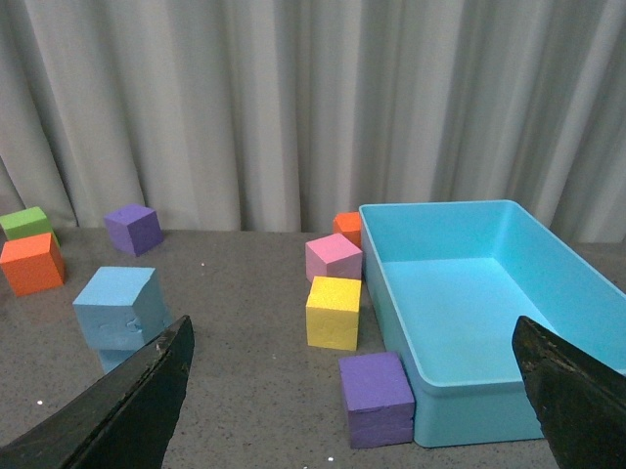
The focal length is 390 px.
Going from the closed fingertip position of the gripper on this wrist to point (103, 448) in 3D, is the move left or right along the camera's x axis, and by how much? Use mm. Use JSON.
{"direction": "left", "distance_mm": 43}

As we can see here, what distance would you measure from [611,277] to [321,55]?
1.861ft

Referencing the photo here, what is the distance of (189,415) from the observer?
39.3cm

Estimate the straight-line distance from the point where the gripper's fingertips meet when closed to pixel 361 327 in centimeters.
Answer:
41.1

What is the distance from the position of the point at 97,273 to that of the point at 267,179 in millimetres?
343

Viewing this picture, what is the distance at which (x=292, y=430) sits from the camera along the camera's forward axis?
1.239 feet

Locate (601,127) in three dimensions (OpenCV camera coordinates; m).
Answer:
(0.468, -0.182, 0.628)

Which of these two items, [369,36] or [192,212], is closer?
[369,36]

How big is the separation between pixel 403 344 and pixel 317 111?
43.2 centimetres

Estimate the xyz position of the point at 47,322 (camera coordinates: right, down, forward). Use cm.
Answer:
(-35.3, 11.1, 51.2)

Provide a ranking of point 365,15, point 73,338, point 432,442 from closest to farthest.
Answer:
point 432,442 < point 73,338 < point 365,15

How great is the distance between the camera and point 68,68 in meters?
0.571

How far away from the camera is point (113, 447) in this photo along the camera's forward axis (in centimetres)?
6.7

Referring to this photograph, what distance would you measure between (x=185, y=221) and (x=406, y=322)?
1.472 ft

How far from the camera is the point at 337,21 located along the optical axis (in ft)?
1.874

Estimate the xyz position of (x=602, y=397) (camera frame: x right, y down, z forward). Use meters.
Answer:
(0.054, 0.029, 0.072)

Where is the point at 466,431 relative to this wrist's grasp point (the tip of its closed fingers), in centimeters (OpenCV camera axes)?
(12.8, 14.9, 24.4)

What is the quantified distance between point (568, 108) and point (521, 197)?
0.166 meters

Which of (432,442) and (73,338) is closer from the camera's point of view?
(432,442)

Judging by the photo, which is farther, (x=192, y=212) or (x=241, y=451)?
(x=192, y=212)

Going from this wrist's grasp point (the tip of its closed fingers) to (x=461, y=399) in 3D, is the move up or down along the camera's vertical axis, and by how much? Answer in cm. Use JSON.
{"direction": "down", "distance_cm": 10.8}

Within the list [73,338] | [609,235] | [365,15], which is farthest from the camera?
[609,235]

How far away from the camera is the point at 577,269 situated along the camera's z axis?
447mm

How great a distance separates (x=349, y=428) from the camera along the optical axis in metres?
0.343

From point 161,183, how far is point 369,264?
16.32 inches

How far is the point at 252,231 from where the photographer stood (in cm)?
75.4

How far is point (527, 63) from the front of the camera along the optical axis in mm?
566
